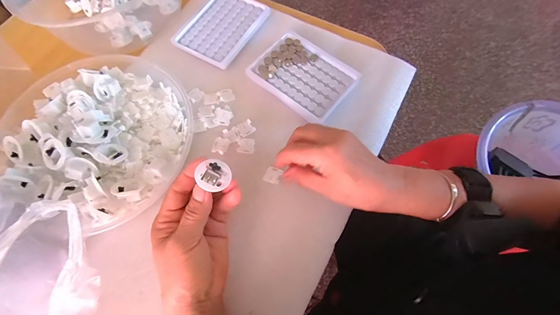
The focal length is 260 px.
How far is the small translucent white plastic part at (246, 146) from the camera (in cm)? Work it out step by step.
Edges: (236, 149), (254, 149)
Real size ≈ 2.3 cm
Apparent size = 254 − 236 = 18 px
Depth = focal length × real size ÷ apparent size = 260 × 2.3 ÷ 18 = 33.2 cm
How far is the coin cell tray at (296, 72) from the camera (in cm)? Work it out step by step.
Edges: (266, 49), (339, 103)
Real size ≈ 12.4 cm
Apparent size = √((339 − 266)² + (103 − 49)²) = 91 px
Depth = focal length × real size ÷ apparent size = 260 × 12.4 ÷ 91 = 35.4 cm
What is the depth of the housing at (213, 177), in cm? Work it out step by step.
Edges: (194, 175), (232, 175)
Real size ≈ 3.6 cm
Apparent size = 232 − 194 = 38 px
Depth = focal length × real size ÷ apparent size = 260 × 3.6 ÷ 38 = 24.6 cm
